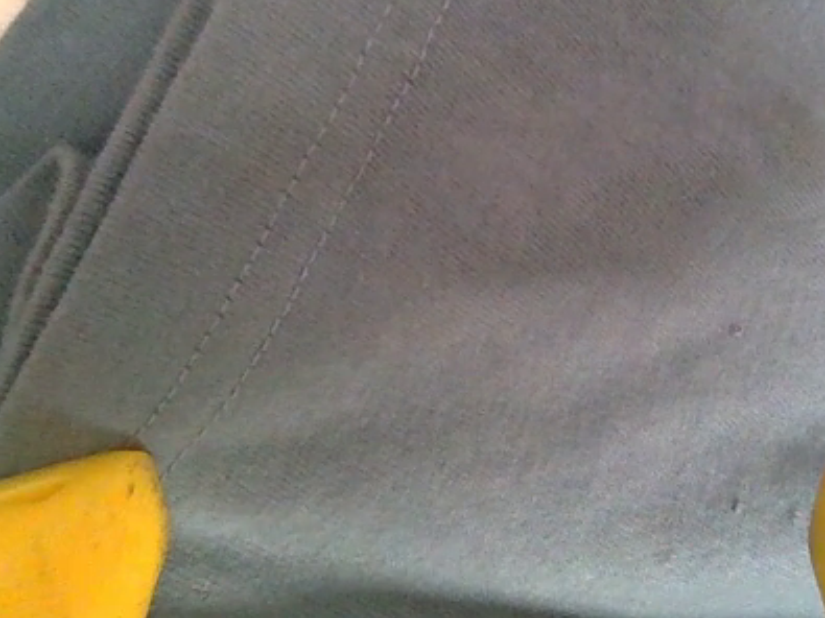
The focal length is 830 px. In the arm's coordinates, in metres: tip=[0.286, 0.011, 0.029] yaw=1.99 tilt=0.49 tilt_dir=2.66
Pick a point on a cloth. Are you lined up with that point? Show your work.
Cloth: at (606, 103)
Where the gripper would land: (440, 442)
Gap right in the image ≈ 0.025 m
Gap up in the image ≈ 0.045 m
Image right, in the arm's axes = (cos(yaw), sin(yaw)) = (cos(1.99), sin(1.99)) = (-0.407, 0.913)
Image up, in the arm's axes = (-sin(yaw), cos(yaw)) = (-0.913, -0.407)
Move = gap right × image right + gap up × image up = 0.025 × (-0.407, 0.913) + 0.045 × (-0.913, -0.407) = (-0.051, 0.005) m
Goal = tip + move = (0.286, 0.011) + (-0.051, 0.005) = (0.235, 0.016) m
Length of the move = √((-0.051)² + 0.005²) = 0.051 m
Lined up (within 0.02 m)? 0.051 ≥ 0.02, so no
